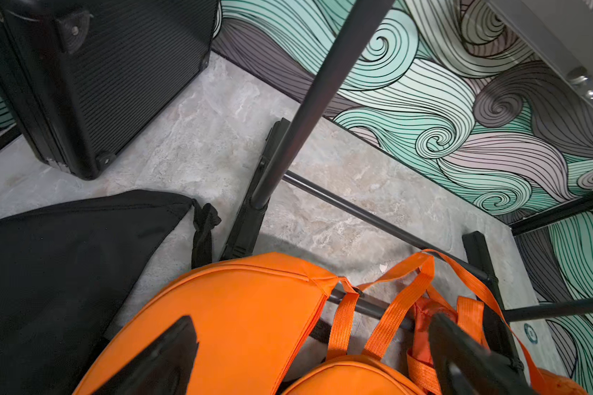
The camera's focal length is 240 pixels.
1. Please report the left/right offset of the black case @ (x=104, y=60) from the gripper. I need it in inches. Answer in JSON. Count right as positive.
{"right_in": -7.3}
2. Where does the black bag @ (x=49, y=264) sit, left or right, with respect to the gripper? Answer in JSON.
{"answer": "left"}
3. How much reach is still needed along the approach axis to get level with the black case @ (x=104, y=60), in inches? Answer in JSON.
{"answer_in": 7.0}
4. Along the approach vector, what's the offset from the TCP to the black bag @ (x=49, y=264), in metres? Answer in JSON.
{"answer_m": 0.118}
